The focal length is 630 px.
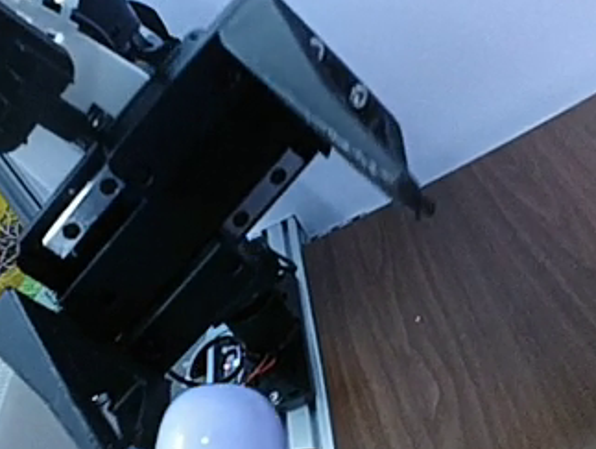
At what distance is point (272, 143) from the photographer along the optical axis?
7.93 inches

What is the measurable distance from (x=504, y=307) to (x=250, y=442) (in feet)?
1.668

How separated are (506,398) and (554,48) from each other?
1.538 feet

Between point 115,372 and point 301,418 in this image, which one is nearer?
point 115,372

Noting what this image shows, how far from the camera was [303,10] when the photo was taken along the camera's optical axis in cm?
67.8

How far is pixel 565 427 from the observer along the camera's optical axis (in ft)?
1.417

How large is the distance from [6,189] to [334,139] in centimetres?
72.0

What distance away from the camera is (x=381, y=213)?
75.3 cm

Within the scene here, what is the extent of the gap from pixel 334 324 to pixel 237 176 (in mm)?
463

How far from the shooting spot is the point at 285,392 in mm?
589

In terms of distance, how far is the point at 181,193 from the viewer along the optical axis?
198 millimetres

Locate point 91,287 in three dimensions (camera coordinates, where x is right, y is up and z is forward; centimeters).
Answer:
(-6.7, -2.2, 19.8)

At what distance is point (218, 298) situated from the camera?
0.685 ft

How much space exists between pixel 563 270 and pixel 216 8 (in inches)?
17.96

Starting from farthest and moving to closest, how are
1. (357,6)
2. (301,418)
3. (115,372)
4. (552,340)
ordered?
(357,6), (301,418), (552,340), (115,372)

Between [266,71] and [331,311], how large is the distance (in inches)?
20.77

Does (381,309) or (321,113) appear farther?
(381,309)

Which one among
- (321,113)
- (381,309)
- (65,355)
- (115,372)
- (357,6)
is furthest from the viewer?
(357,6)

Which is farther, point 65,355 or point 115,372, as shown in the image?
point 115,372

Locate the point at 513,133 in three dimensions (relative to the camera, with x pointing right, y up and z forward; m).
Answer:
(0.287, 0.112, 0.791)

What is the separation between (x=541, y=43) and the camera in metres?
0.733

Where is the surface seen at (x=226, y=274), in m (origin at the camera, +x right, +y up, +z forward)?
(-0.024, -0.016, 0.206)

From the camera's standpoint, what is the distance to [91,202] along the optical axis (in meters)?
0.193
